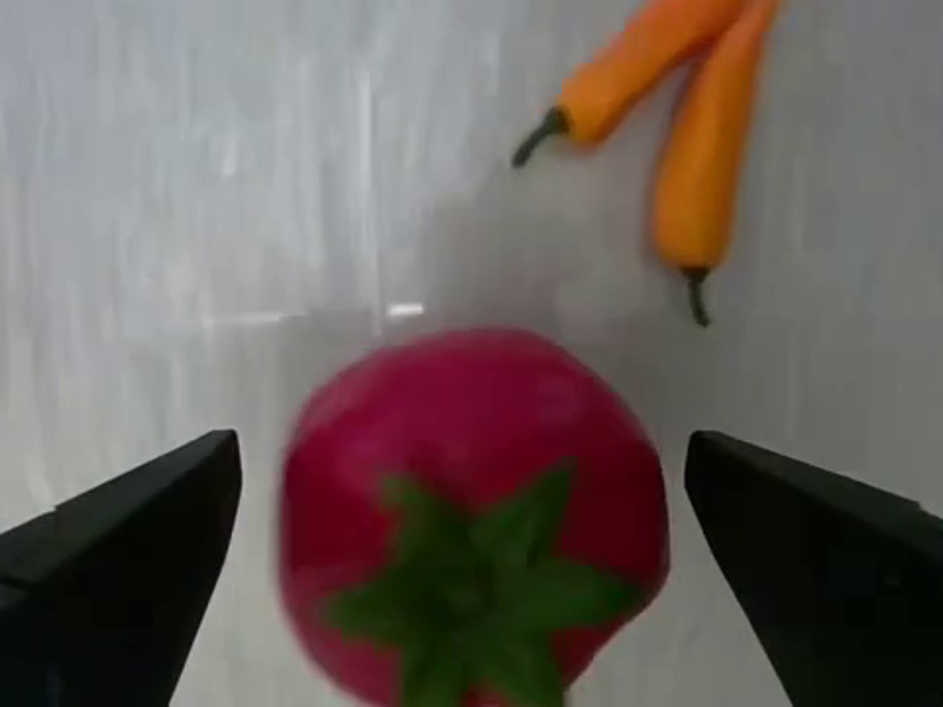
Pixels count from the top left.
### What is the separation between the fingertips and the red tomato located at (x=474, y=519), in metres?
0.023 metres

